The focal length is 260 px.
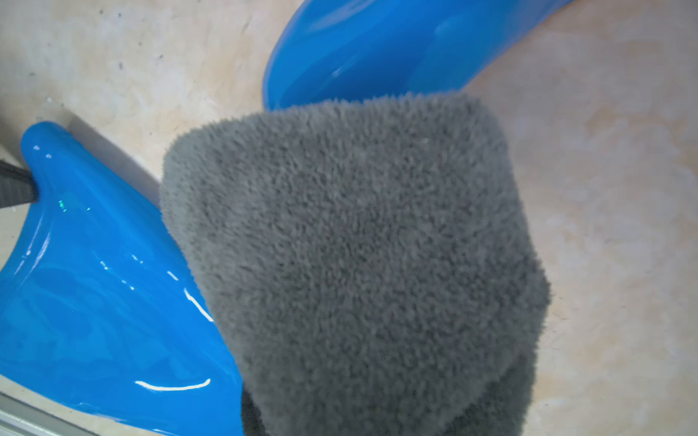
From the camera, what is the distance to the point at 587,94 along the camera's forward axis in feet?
0.576

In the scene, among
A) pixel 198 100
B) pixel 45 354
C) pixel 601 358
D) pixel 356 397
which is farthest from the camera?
pixel 601 358

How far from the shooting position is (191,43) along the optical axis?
162mm

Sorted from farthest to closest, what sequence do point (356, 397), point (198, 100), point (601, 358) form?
point (601, 358) → point (198, 100) → point (356, 397)

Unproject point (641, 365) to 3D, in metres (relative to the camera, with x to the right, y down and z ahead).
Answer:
(0.251, 0.118, 0.222)

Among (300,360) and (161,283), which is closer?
(300,360)

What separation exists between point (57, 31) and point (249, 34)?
0.117 meters

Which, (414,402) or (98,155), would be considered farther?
(98,155)

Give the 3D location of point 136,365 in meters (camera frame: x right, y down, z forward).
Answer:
(-0.172, 0.111, 0.196)

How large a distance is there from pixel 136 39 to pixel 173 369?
0.220 meters

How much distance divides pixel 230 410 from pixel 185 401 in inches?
1.47

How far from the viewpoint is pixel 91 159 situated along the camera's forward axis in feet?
0.526

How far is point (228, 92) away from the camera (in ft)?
0.553

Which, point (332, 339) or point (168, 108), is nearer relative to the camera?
point (332, 339)

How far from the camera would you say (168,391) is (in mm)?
200

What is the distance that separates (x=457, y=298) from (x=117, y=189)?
207 millimetres

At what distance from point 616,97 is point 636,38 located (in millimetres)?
31

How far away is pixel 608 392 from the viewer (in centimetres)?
22.7

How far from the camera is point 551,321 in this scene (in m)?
0.209

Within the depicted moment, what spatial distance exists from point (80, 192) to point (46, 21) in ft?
0.316

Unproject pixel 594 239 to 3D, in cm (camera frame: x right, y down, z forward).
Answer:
(18.3, 1.5, 19.6)

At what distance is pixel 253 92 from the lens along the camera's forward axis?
16.9cm

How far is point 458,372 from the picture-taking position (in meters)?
0.065
